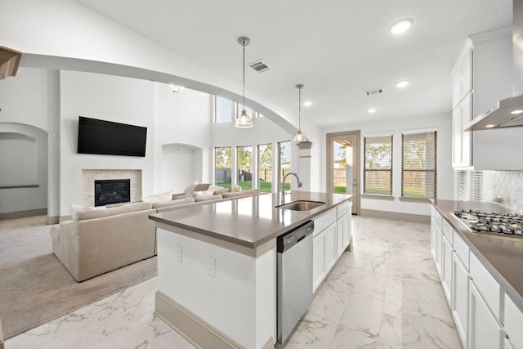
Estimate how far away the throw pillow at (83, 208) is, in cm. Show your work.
Endpoints: (69, 206), (94, 208)
True size ≈ 33.8 cm
Size in the image = √((94 - 69)² + (208 - 206)²) = 25 px
Focal length ≈ 210 px
Depth = focal length × true size / size in the image = 210 × 33.8 / 25 = 283.9 cm
